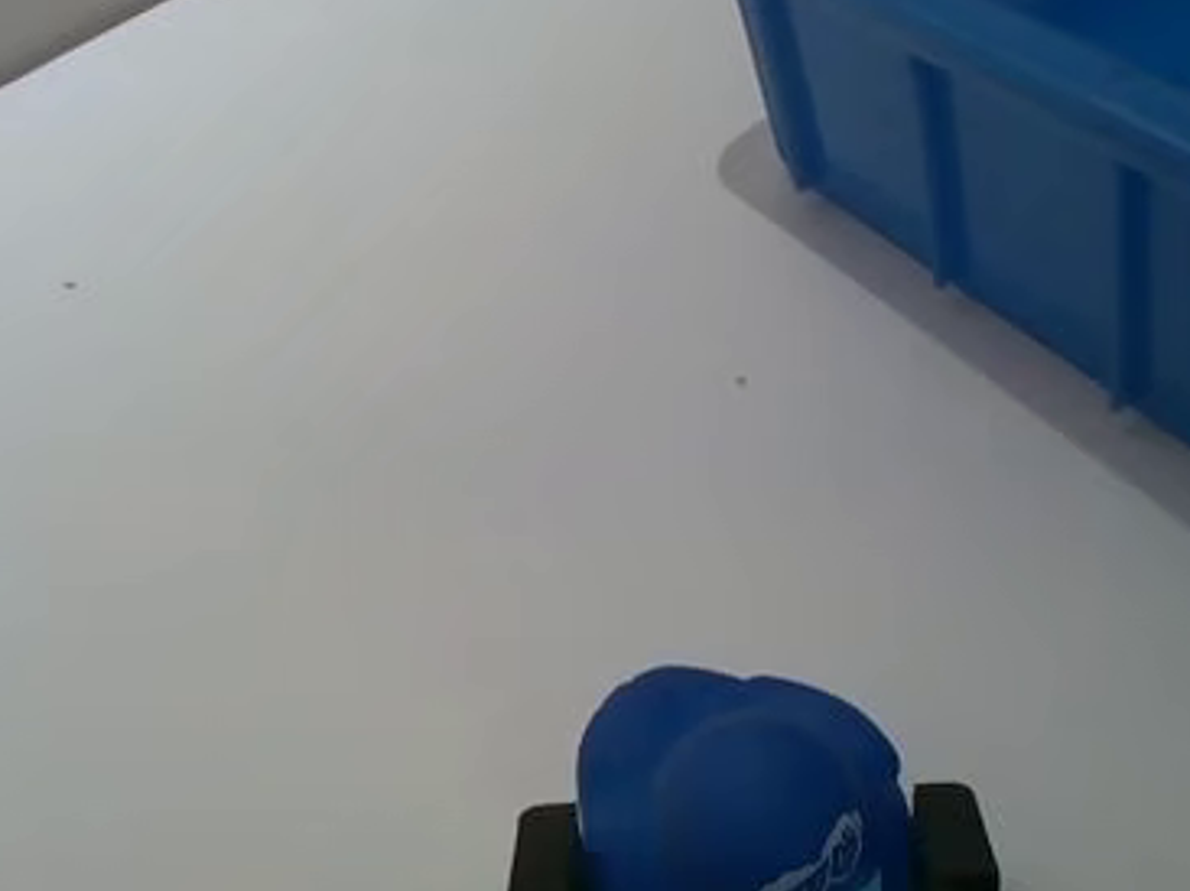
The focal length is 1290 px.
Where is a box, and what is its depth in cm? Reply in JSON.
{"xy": [1116, 261], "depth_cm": 19.0}
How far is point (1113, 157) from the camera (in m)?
0.171
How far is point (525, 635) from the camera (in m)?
0.210
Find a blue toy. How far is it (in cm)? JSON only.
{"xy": [739, 850], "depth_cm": 14.0}
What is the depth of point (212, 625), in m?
0.223
